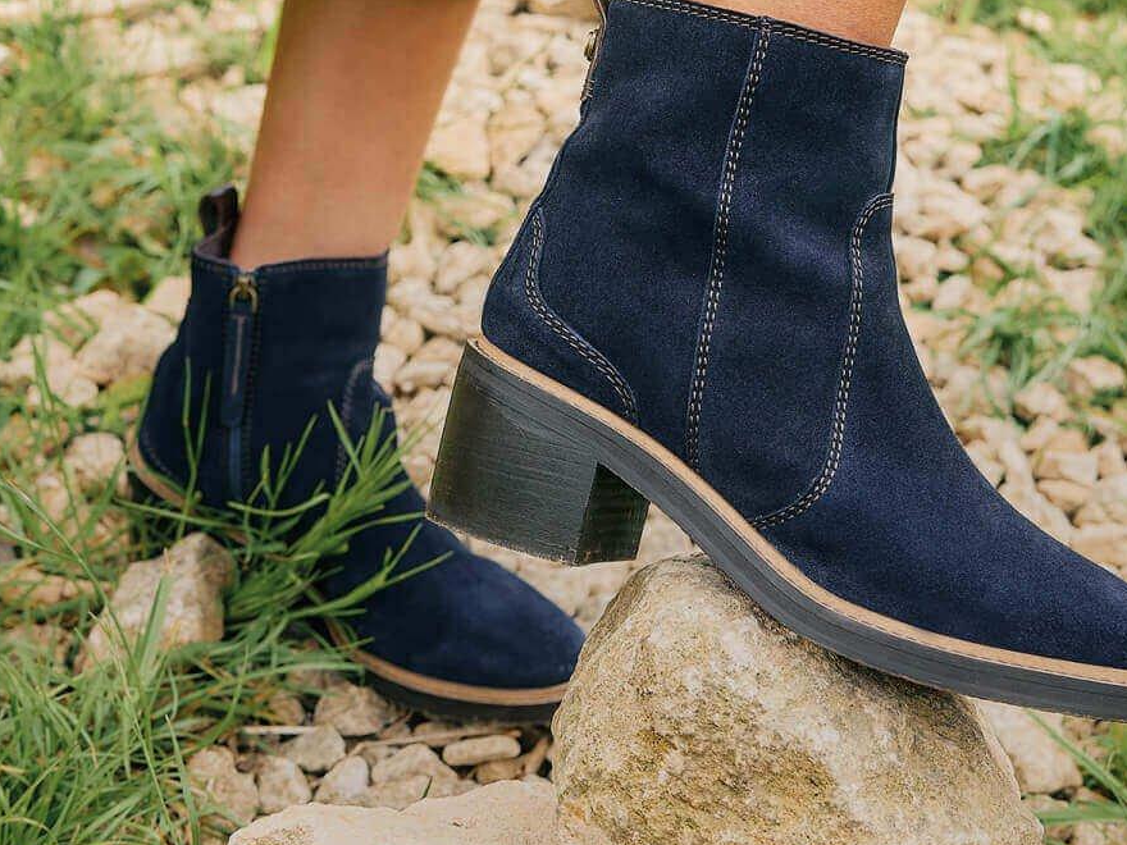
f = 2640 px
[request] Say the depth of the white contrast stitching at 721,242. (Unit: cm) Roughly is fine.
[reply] 85 cm
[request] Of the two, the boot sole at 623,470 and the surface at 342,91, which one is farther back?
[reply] the surface at 342,91
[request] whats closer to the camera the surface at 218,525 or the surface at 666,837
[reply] the surface at 666,837
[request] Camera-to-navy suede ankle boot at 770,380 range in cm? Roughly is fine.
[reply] 84 cm
